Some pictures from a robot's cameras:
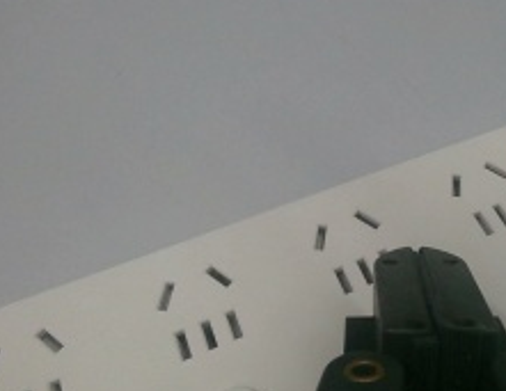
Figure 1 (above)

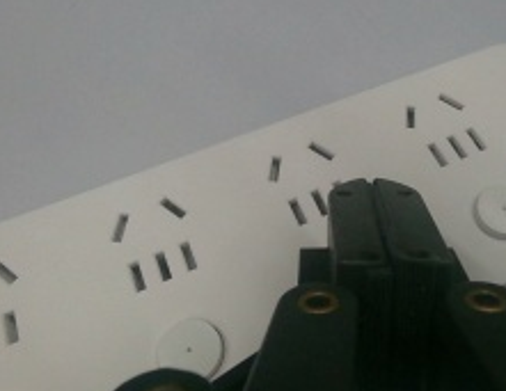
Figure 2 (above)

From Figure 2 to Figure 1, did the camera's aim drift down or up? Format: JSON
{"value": "up"}
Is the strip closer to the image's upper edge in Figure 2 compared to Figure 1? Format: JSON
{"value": "yes"}
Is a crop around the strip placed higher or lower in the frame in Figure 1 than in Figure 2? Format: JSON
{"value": "lower"}
